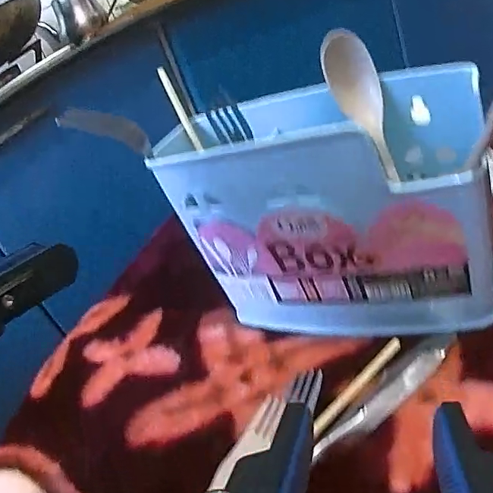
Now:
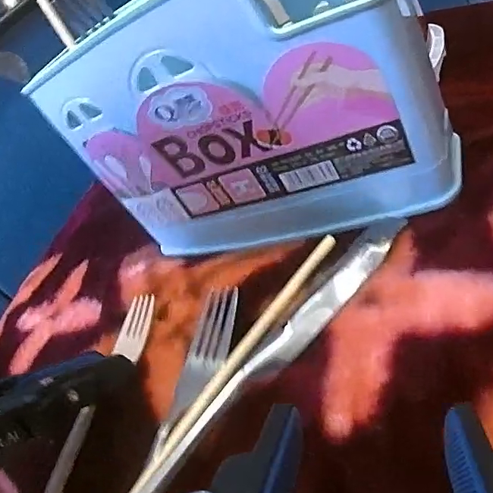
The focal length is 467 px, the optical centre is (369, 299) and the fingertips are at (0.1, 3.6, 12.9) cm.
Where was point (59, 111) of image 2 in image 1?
[180, 192]
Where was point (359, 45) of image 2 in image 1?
[452, 209]
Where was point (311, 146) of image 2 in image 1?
[396, 271]
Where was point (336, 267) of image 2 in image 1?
[401, 367]
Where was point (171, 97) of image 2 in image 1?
[295, 216]
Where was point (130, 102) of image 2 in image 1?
[255, 208]
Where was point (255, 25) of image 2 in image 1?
[378, 181]
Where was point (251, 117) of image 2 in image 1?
[355, 243]
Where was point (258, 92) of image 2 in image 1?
[366, 227]
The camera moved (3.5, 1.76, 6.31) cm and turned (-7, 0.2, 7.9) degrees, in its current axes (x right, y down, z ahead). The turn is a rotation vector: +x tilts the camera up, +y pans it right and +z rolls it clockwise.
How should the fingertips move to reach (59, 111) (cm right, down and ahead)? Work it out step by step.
Same point in image 1: (180, 192)
Lens distortion: too large to triangulate
Estimated depth: about 18.4 cm
Right of the camera: about -15.8 cm
Down from the camera: about -9.6 cm
Offset = (right, down, depth) - fingertips = (-15.8, -9.6, 18.4) - (0.1, 3.6, 12.9) = (-15.9, -13.2, 5.5) cm
If I closed now, would that point be between the fingertips? no
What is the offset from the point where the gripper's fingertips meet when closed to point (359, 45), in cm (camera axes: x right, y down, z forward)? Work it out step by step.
Same point in image 1: (452, 209)
Lens distortion: too large to triangulate
Estimated depth: about 15.4 cm
Right of the camera: about -0.4 cm
Down from the camera: about -9.4 cm
Offset = (right, down, depth) - fingertips = (-0.4, -9.4, 15.4) - (0.1, 3.6, 12.9) = (-0.5, -13.0, 2.5) cm
If I closed now, would that point be between the fingertips? no
